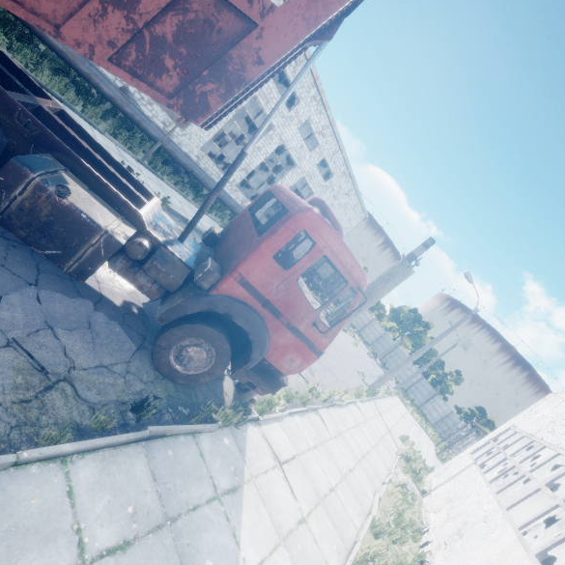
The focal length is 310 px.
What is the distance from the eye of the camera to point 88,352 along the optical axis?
4389mm

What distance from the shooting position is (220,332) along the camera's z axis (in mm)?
5074

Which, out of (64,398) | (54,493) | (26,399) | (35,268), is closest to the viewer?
(54,493)

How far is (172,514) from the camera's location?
3.71 meters

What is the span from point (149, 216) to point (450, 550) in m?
10.8

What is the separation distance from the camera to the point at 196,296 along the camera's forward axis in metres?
4.72

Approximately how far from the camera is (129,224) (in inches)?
183

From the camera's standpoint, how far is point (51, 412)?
344 cm

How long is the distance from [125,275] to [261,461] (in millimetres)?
4185

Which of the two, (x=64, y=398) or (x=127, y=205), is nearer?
(x=64, y=398)

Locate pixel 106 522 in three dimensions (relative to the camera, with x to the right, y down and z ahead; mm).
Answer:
(-1769, 2429, 3103)

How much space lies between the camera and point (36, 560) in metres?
2.52

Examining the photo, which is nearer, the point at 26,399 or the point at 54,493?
the point at 54,493

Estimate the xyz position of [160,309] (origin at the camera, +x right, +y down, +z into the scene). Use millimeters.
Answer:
(-1881, 426, 4832)

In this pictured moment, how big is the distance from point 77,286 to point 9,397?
233cm

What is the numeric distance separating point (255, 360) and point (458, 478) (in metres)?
12.9

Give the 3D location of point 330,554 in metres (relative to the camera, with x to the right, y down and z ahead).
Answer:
(0.90, 5.02, 5.55)

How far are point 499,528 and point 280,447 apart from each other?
5.91 meters

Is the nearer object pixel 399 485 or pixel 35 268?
pixel 35 268

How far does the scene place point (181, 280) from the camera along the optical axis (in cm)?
501

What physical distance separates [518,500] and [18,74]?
46.1ft

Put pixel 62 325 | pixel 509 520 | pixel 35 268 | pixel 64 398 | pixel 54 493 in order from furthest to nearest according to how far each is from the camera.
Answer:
pixel 509 520, pixel 35 268, pixel 62 325, pixel 64 398, pixel 54 493

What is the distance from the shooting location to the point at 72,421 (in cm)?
355
